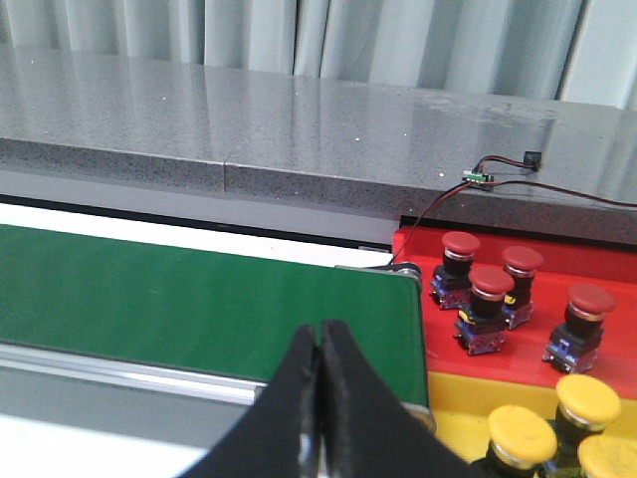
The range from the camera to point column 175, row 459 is 33.8 cm.
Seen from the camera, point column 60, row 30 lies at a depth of 120.5 cm.
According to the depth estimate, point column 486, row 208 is 56.0 cm from the camera.
